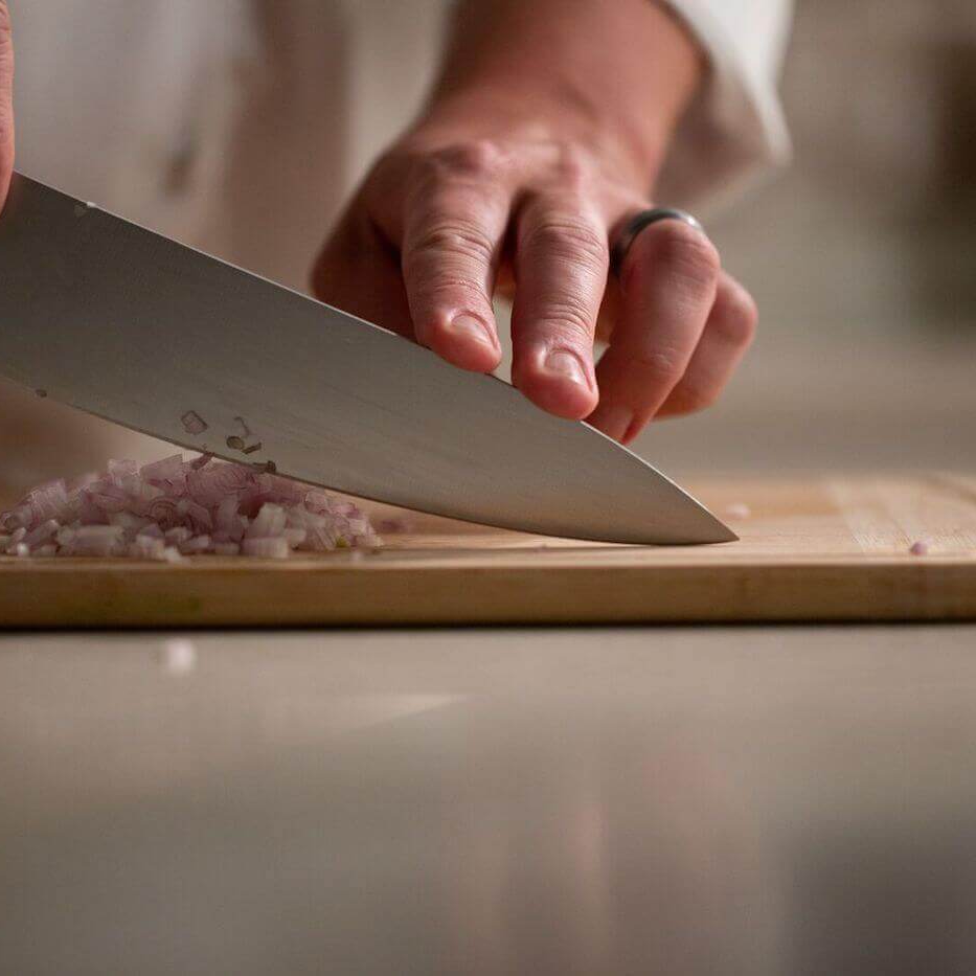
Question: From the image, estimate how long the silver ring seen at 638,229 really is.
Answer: approx. 22 mm

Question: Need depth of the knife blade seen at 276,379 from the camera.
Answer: approx. 487 mm

